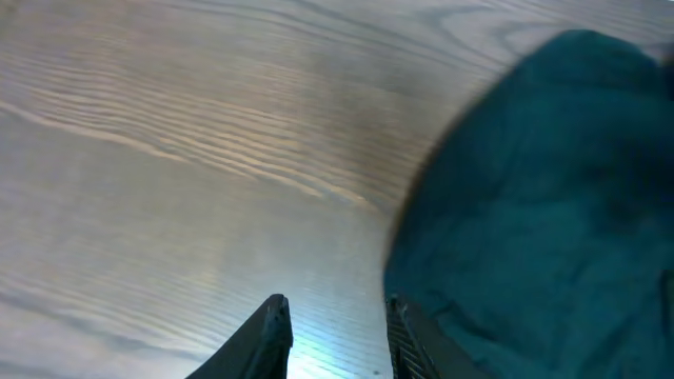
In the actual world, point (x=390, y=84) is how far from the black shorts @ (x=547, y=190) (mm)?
Approximately 211 millimetres

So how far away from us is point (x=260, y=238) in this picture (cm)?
Approximately 36.6 centimetres

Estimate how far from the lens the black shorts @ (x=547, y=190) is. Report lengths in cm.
Approximately 37.2 centimetres

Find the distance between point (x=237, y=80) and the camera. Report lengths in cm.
Approximately 40.9 centimetres

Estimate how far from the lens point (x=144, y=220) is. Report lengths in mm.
Approximately 373 millimetres

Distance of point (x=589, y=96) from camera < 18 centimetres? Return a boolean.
False

